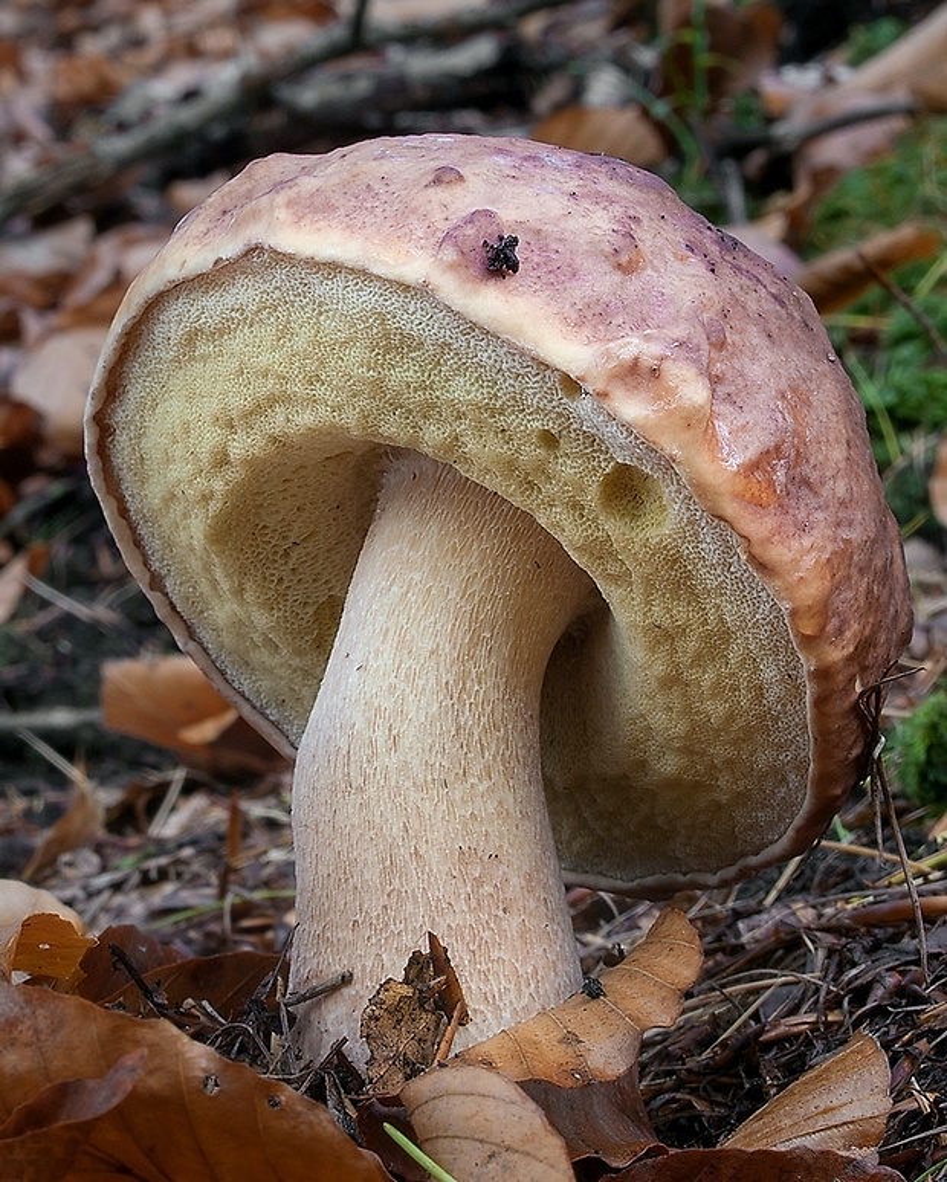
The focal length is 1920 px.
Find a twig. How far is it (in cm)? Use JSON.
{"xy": [889, 805], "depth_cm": 30.5}
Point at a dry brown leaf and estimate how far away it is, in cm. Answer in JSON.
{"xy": [607, 1017], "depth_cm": 29.0}
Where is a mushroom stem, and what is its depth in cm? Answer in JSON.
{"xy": [434, 764], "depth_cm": 31.4}
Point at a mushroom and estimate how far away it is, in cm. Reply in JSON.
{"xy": [500, 541], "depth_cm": 31.7}
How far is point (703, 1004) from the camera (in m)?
0.35
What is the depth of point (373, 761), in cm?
31.6
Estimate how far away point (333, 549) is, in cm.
36.1
